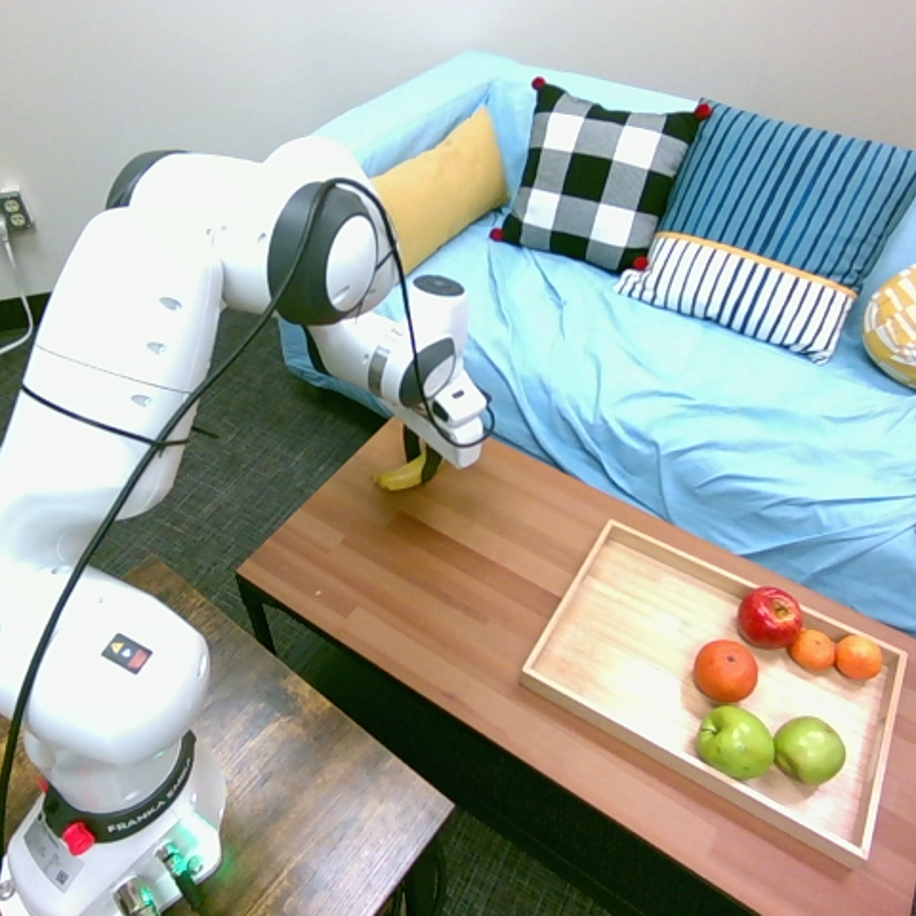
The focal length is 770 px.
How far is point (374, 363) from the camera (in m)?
0.946
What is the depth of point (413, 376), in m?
0.930
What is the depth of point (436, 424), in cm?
110.4
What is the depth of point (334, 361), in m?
0.967
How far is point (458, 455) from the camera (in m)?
1.080
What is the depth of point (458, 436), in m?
1.055
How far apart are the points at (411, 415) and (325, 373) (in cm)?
19.4
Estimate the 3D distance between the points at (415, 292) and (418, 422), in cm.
22.6
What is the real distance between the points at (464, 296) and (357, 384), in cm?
17.7
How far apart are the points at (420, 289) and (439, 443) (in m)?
0.243
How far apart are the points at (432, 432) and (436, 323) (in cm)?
20.8
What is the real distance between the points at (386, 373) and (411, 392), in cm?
3.9
